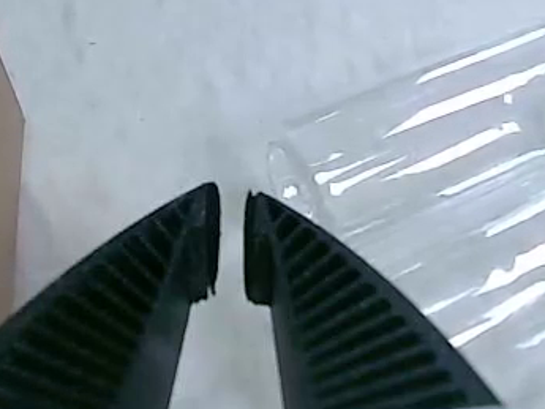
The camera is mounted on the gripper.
[INFO] pixel (398, 190) observed depth: 0.213 metres
[INFO] depth reading for pixel (373, 209): 0.210 metres
[INFO] pixel (348, 128) depth from viewpoint: 0.221 metres
